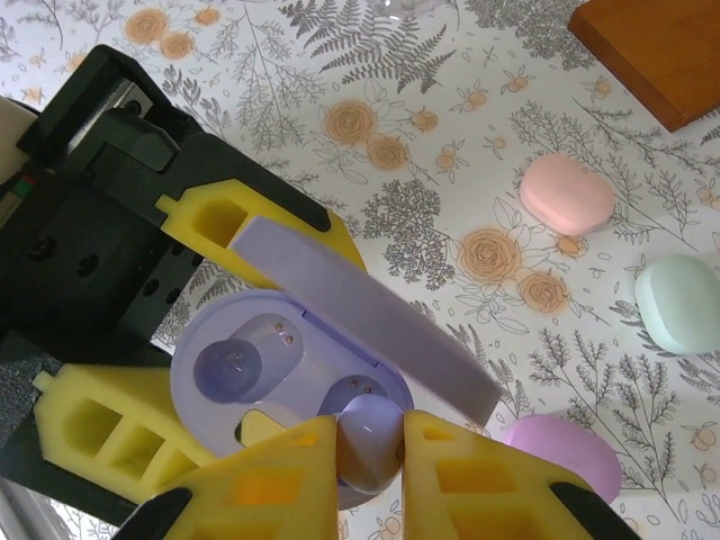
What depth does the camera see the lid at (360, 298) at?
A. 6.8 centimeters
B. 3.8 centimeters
A
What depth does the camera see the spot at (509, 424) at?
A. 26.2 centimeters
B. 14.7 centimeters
A
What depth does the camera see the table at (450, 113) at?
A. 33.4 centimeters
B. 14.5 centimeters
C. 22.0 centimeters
A
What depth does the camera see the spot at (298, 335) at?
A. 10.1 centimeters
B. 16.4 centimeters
A
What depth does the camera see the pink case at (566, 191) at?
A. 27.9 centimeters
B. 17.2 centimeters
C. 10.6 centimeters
A
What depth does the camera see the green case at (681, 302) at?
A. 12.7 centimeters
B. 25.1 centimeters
B
